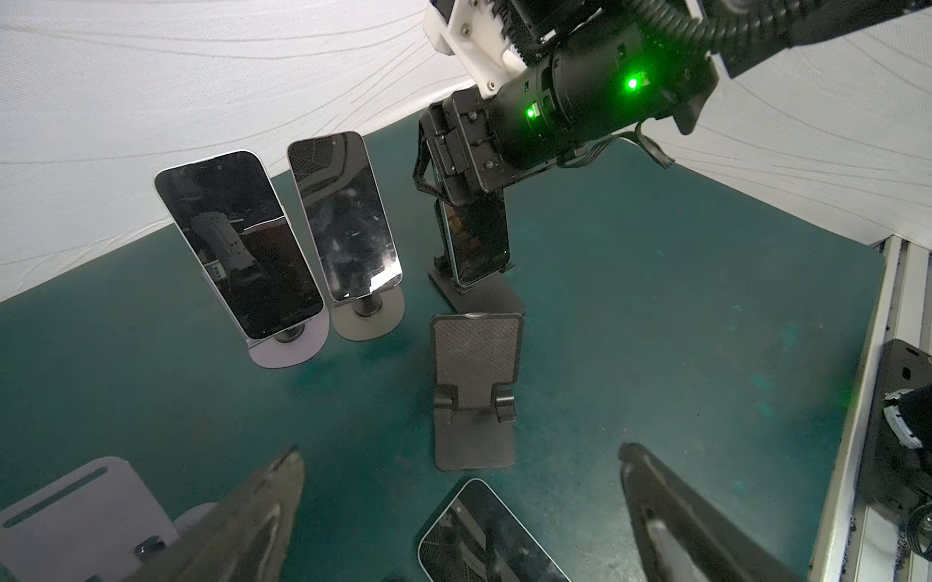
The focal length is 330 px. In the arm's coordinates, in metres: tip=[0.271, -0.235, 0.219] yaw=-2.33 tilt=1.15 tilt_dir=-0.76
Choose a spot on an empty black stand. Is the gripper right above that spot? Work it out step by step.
Empty black stand: at (476, 383)
Spot straight below the gripper: (452, 529)
Error right in the picture ≈ 0.019 m
Error up in the picture ≈ 0.087 m
Picture right, in the arm's axes = (cos(yaw), sin(yaw)) = (cos(-2.33), sin(-2.33)) = (-0.688, -0.725)
Picture up, in the arm's axes = (-sin(yaw), cos(yaw)) = (0.725, -0.688)
Move = error right · picture right + error up · picture up = 0.019 · (-0.688, -0.725) + 0.087 · (0.725, -0.688) = (0.050, -0.074) m
Goal = tip + move = (0.271, -0.235) + (0.050, -0.074) = (0.321, -0.309) m
Length of the move = √(0.050² + (-0.074)²) = 0.089 m
Lined up (within 0.02 m)? 0.089 ≥ 0.02, so no
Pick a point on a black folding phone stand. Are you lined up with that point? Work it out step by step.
Black folding phone stand: at (487, 299)
Spot straight below the gripper: (452, 529)
Error right in the picture ≈ 0.039 m
Error up in the picture ≈ 0.205 m
Picture right, in the arm's axes = (cos(yaw), sin(yaw)) = (cos(-2.33), sin(-2.33)) = (-0.688, -0.725)
Picture up, in the arm's axes = (-sin(yaw), cos(yaw)) = (0.725, -0.688)
Move = error right · picture right + error up · picture up = 0.039 · (-0.688, -0.725) + 0.205 · (0.725, -0.688) = (0.122, -0.169) m
Goal = tip + move = (0.271, -0.235) + (0.122, -0.169) = (0.393, -0.404) m
Length of the move = √(0.122² + (-0.169)²) = 0.208 m
Lined up (within 0.02 m)? 0.208 ≥ 0.02, so no
